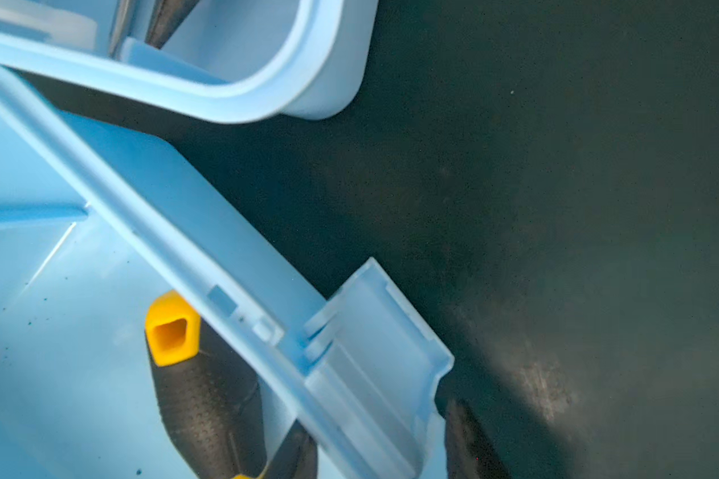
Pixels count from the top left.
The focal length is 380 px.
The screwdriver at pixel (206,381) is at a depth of 13.3 centimetres.
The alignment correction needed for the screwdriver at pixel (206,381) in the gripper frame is 5.7 centimetres left and 2.0 centimetres down.
